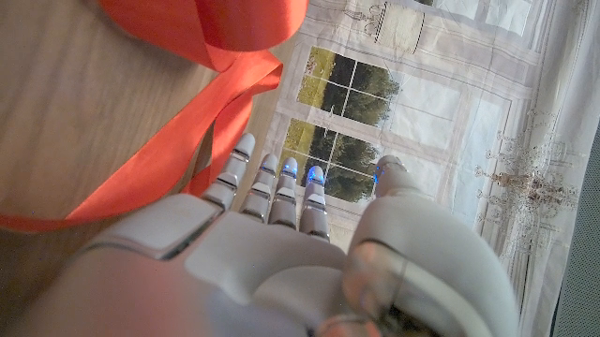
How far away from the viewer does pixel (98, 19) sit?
around 9.9 cm
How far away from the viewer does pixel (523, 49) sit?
around 56.6 cm
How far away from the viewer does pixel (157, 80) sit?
around 14.5 cm
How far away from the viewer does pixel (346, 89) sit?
around 55.3 cm
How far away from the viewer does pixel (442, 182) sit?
around 54.4 cm
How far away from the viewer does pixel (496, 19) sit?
around 56.4 cm
